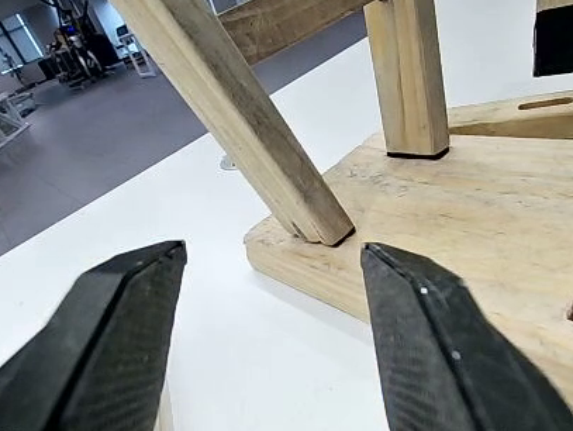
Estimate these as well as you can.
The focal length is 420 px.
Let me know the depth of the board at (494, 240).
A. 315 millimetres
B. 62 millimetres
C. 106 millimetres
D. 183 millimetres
D

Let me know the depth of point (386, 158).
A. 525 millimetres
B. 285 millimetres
B

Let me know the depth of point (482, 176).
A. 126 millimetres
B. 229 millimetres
B

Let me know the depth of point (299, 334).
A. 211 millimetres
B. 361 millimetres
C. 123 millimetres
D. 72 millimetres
A

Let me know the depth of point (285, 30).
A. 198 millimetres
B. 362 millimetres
A

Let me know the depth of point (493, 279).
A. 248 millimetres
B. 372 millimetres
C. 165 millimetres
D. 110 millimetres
C

